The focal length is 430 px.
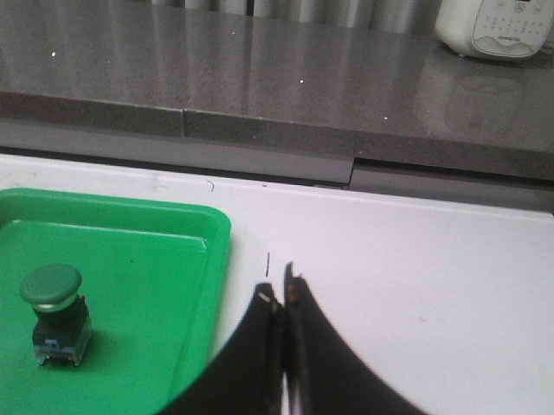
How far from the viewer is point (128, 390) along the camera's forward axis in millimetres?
311

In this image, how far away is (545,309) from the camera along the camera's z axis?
0.432 meters

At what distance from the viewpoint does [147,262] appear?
424 millimetres

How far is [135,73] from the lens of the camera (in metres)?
0.615

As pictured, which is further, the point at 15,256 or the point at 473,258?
the point at 473,258

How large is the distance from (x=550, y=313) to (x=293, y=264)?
25.9 centimetres

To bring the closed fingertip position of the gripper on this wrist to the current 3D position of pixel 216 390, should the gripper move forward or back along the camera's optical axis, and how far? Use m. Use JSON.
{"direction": "back", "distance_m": 0.049}

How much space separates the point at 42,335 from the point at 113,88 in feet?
1.161

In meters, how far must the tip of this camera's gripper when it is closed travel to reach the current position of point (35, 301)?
0.229

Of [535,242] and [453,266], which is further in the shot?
[535,242]

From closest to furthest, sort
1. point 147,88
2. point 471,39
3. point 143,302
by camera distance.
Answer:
point 143,302, point 147,88, point 471,39

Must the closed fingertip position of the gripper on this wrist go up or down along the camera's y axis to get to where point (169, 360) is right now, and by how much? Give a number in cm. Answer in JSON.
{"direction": "down", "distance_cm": 9.5}

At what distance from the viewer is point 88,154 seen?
0.582 metres

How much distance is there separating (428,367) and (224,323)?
17.5 cm

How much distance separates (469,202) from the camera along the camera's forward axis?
59.4cm

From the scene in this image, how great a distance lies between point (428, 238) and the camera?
0.513 meters

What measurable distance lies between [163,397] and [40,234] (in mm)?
235

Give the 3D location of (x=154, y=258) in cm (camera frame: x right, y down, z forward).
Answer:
(-12.1, 6.2, 43.0)

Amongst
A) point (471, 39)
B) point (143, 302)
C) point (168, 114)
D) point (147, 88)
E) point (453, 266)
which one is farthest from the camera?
point (471, 39)

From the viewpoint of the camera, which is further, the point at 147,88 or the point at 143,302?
the point at 147,88

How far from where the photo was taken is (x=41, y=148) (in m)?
0.579

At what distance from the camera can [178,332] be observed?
14.12 inches

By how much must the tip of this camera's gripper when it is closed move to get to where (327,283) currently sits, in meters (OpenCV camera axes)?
(0.051, 0.055, 0.315)

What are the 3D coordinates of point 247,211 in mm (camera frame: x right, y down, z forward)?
(-33, 17, 520)

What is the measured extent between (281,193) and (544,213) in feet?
1.183

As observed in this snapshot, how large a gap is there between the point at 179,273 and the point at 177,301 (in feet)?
0.119

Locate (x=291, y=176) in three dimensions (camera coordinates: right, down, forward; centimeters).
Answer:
(2.4, -2.9, 59.0)
